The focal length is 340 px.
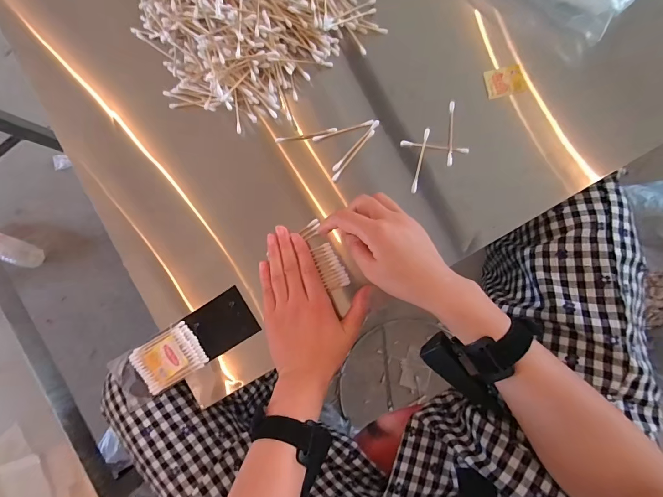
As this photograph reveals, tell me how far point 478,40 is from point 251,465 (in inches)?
19.67

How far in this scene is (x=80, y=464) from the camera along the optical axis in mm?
440

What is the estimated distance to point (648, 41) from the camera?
1.177 ft

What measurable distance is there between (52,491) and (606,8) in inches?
32.84

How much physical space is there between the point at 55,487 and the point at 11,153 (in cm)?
97.2

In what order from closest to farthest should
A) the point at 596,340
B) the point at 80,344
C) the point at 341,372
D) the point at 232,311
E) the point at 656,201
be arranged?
1. the point at 596,340
2. the point at 232,311
3. the point at 656,201
4. the point at 341,372
5. the point at 80,344

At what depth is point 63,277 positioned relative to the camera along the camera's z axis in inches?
40.51

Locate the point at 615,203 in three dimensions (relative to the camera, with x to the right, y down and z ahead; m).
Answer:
(0.291, -0.046, 0.349)

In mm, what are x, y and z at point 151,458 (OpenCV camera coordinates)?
(-201, 235, 381)

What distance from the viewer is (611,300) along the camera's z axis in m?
0.324

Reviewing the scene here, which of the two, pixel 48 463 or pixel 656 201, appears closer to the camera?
pixel 48 463

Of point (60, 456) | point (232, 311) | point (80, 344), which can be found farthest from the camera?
point (80, 344)

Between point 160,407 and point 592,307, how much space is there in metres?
0.480

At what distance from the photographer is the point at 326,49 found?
38.1 cm

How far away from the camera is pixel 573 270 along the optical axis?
0.345m

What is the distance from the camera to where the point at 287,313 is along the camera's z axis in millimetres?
365

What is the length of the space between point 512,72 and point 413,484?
451mm

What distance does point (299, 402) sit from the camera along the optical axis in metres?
0.329

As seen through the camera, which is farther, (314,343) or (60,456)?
(60,456)

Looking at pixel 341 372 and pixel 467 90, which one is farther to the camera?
pixel 341 372

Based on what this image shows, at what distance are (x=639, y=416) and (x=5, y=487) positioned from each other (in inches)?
29.51

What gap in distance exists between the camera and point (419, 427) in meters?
0.387

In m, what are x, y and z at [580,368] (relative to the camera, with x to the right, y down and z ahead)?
(0.237, 0.114, 0.324)
